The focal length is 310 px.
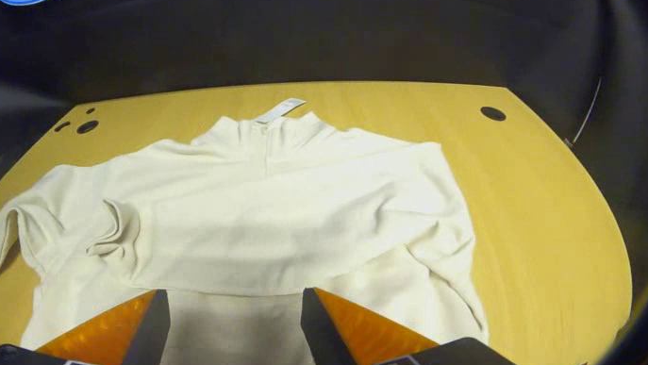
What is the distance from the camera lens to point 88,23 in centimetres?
35.7

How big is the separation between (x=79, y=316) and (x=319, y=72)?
0.61 m

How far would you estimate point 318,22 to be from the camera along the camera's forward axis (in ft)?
1.56

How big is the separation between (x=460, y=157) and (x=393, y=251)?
23.5 centimetres

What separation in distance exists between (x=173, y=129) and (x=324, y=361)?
51.5 centimetres

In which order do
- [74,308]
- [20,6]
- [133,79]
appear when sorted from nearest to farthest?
[74,308] → [20,6] → [133,79]

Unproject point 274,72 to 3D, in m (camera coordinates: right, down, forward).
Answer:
(-0.092, -0.262, 0.593)

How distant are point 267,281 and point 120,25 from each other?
551 millimetres

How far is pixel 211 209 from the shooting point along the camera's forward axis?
1.097 ft

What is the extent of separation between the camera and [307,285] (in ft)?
0.86

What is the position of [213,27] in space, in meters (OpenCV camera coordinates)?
(-0.181, -0.320, 0.458)

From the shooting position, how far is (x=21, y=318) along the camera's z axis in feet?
0.57

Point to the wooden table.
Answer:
(549, 215)

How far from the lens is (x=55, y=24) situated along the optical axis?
324mm

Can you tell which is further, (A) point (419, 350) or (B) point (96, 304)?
(B) point (96, 304)

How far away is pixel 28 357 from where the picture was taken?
0.04 meters

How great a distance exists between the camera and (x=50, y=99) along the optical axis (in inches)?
19.81

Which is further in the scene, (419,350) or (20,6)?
(20,6)

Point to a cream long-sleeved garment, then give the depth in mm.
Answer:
[275, 215], 334 mm
